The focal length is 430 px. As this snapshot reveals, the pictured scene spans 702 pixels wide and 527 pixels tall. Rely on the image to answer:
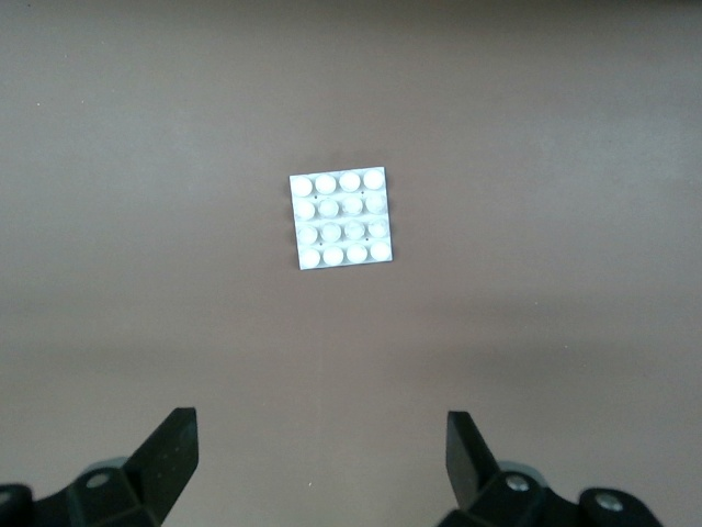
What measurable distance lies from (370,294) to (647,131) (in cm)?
43.4

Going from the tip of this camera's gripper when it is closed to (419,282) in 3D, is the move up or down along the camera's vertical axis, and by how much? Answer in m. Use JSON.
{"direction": "up", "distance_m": 0.035}

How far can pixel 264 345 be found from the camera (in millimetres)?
602

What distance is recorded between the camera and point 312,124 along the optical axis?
566mm

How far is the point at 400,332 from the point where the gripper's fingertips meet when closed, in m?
0.444

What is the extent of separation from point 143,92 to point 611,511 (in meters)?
0.644

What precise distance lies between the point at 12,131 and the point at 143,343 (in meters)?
0.335

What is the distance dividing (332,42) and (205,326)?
0.423m

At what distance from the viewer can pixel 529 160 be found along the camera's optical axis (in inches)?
22.47

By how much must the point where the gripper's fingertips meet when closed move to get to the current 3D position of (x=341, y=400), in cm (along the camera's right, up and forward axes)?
(-0.7, -13.4, 44.7)

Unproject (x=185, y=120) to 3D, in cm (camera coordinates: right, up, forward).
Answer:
(-22.5, 19.4, 56.6)

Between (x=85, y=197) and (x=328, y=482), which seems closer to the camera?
(x=85, y=197)

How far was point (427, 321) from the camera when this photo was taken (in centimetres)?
59.7

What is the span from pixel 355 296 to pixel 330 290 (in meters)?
0.036

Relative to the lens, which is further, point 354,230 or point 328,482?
point 328,482

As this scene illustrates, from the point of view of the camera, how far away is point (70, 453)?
621 millimetres

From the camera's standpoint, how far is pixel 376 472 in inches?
24.53

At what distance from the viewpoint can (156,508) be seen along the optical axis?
0.118 metres

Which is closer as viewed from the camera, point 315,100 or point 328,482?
point 315,100

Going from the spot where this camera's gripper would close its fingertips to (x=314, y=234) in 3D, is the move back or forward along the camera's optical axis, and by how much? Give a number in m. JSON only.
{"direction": "forward", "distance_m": 0.406}

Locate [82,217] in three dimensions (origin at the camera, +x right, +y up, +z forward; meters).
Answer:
(-0.374, 0.065, 0.581)

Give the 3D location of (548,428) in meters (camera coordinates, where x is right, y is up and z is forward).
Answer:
(0.284, -0.238, 0.613)

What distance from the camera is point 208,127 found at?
0.567 m

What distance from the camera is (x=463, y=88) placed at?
0.560 m

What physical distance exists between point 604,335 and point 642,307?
0.210ft
